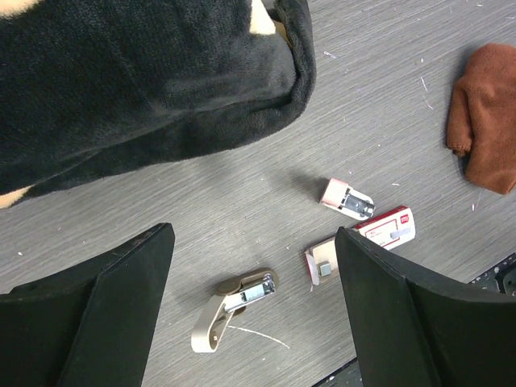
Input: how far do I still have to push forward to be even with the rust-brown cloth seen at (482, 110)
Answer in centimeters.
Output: 20 cm.
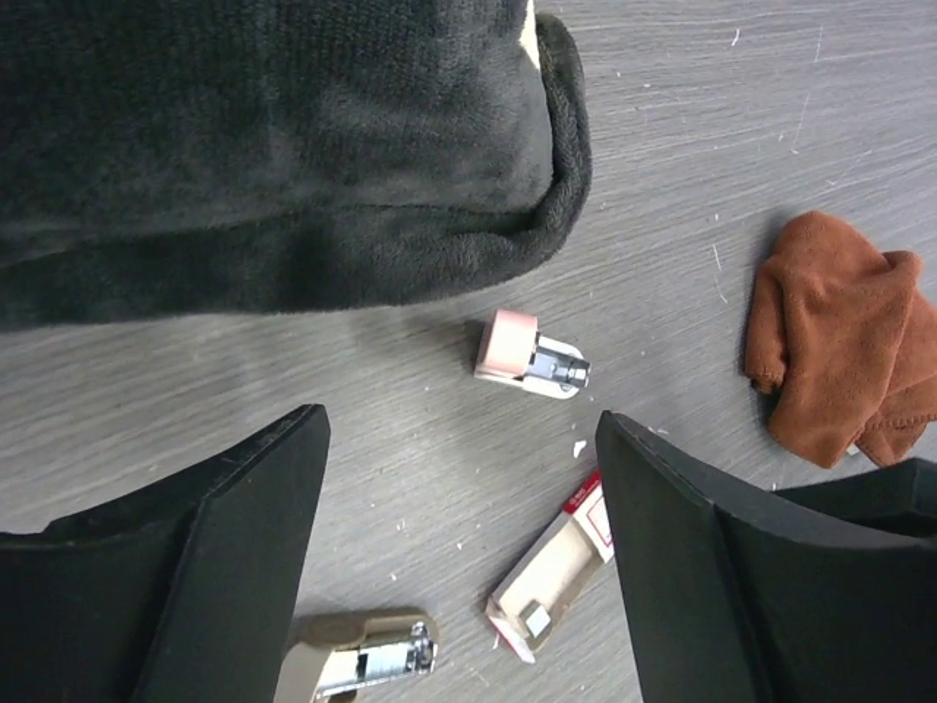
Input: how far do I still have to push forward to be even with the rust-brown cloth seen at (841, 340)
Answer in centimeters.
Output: 15 cm.
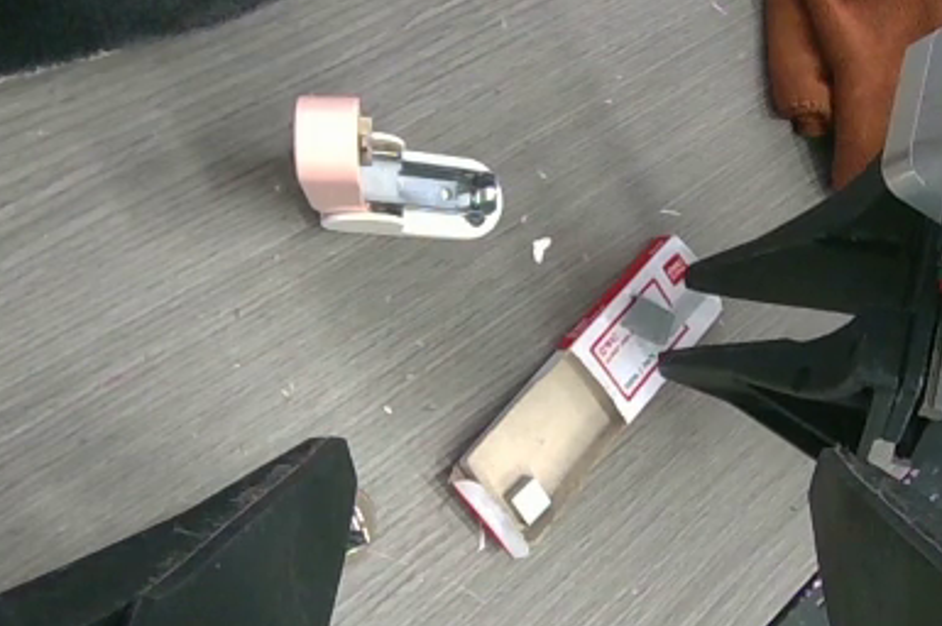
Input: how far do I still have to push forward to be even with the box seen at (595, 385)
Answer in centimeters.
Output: 14 cm.
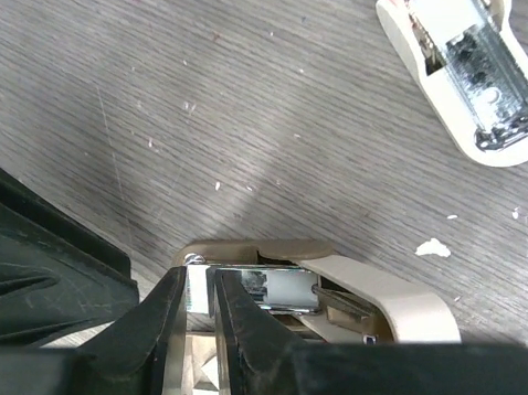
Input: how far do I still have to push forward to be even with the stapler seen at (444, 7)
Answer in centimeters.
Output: 5 cm.
